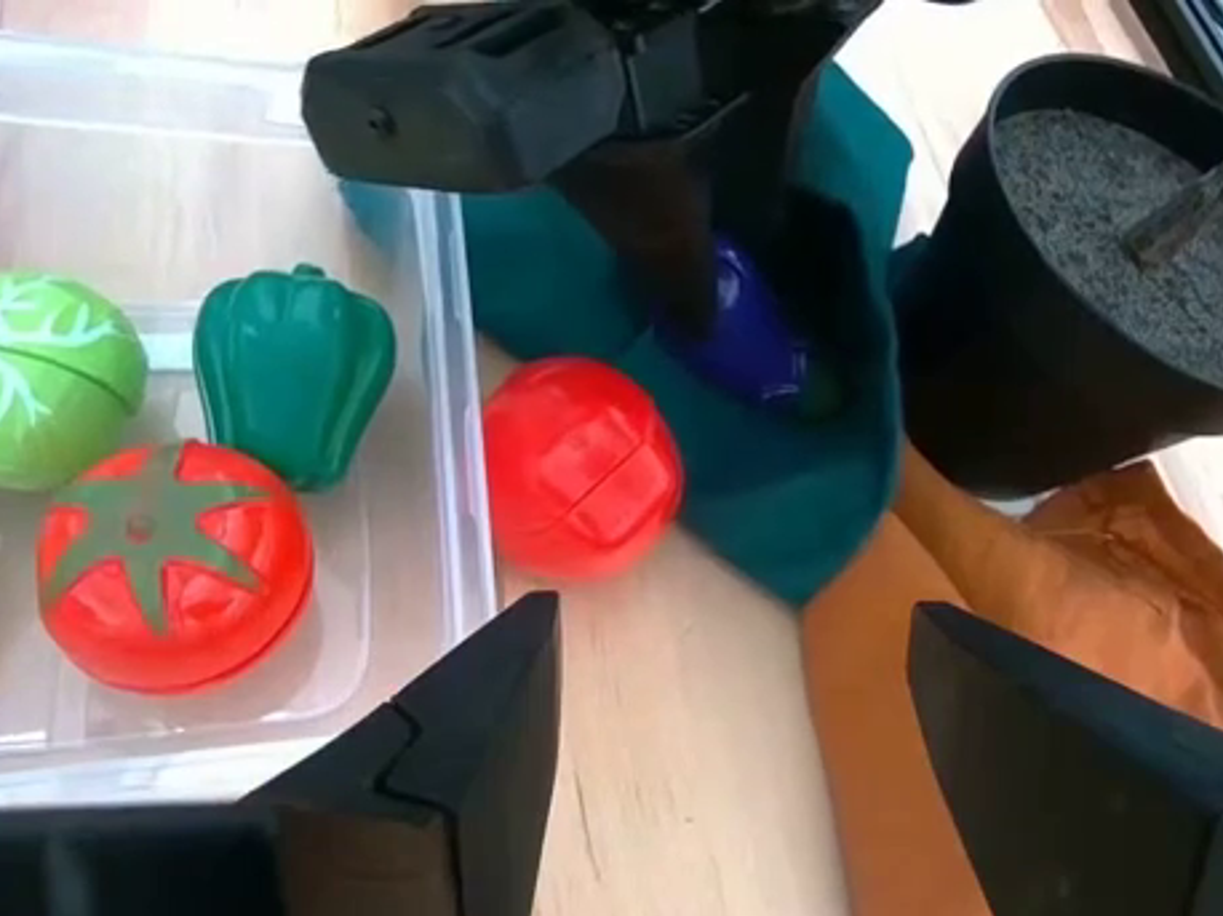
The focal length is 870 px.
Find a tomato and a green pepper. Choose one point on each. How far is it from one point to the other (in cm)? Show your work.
Tomato: at (177, 556), depth ~ 17.2 cm
Green pepper: at (295, 335), depth ~ 20.7 cm
Difference in the image plane ~ 5.1 cm
Depth difference = 20.7 - 17.2 = 3.5 cm
Total distance = sqrt(difference in the image plane**2 + depth difference**2) = sqrt(5.1**2 + 3.5**2) = 6.2 cm
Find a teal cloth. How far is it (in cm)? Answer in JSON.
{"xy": [789, 479], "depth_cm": 23.4}
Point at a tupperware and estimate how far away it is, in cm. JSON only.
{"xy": [100, 164], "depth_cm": 26.3}
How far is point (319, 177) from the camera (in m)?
0.283
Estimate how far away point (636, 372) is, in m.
0.256
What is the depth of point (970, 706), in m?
0.092
